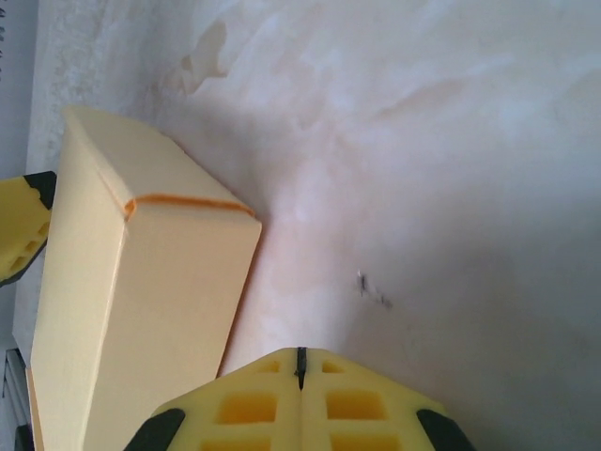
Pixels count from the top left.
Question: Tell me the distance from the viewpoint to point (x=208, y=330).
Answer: Roughly 12.6 centimetres from the viewpoint.

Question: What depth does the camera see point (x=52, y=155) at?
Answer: Somewhere near 39.6 centimetres.

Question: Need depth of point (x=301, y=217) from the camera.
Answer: 11.2 centimetres or so.

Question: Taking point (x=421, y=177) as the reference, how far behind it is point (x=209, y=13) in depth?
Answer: Looks like 7.6 centimetres.

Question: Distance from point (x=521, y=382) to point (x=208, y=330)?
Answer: Somewhere around 9.3 centimetres.

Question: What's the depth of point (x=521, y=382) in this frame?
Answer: The depth is 6.7 centimetres.

